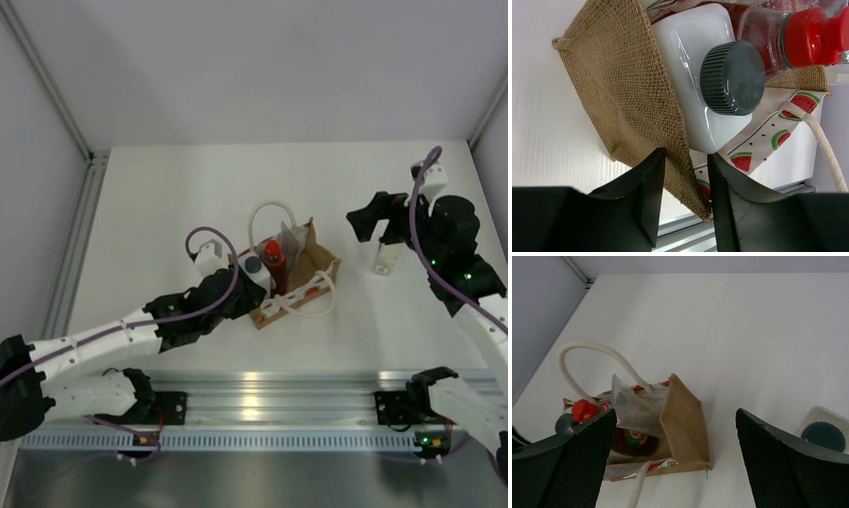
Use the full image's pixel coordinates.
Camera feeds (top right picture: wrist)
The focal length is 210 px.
Q: How far do the arm's fingertips sit from the white bottle at x=686, y=69? [inches] Just the number.
A: 2.8
